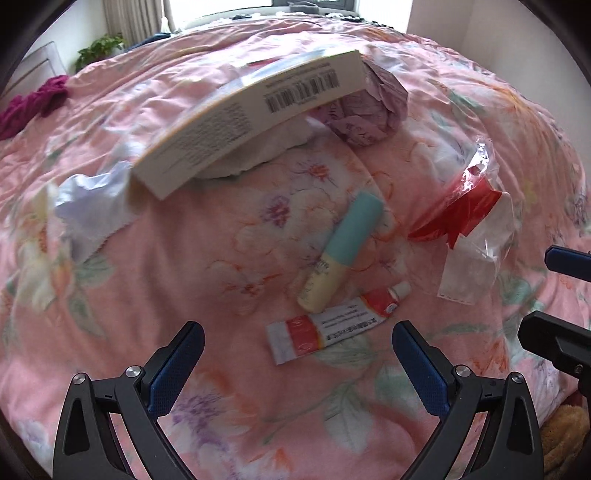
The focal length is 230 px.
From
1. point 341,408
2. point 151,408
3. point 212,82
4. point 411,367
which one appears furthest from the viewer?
point 212,82

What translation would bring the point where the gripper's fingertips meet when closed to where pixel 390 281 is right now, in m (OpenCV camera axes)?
(0.059, -0.019, 0.004)

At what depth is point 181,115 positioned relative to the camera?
0.546 ft

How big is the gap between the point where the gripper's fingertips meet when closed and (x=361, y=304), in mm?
39

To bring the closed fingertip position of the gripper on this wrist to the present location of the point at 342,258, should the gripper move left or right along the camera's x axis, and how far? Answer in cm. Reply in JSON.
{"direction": "right", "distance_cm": 2.4}

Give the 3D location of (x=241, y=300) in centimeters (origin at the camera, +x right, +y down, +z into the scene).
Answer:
(-3.0, 2.4, 11.9)

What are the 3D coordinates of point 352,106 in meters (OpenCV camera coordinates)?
(0.033, -0.089, 0.111)

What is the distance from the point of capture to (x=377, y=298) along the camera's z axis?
0.434 ft

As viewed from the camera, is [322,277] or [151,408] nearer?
[151,408]

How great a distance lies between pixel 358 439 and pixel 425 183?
0.525ft

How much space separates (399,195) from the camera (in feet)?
0.414

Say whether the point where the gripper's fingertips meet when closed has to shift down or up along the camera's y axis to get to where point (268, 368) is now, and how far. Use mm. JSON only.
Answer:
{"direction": "down", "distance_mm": 28}

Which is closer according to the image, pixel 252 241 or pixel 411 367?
pixel 411 367

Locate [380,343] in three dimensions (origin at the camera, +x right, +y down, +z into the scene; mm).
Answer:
(50, 53, 124)

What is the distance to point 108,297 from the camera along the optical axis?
0.105 m

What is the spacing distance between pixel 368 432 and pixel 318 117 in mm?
186

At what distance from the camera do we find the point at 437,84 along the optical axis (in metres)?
0.162

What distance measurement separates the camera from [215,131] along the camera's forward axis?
83 millimetres

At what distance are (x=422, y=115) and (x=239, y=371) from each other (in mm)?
231

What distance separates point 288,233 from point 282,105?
0.210 feet

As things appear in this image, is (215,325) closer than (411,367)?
No

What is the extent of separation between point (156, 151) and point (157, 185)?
0.054ft

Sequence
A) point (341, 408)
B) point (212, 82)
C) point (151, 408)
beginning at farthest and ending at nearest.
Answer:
point (212, 82)
point (341, 408)
point (151, 408)

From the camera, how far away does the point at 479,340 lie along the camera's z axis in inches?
4.17

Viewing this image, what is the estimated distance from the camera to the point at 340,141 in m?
0.133

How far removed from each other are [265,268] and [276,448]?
0.097 m

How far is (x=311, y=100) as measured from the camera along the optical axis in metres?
0.089
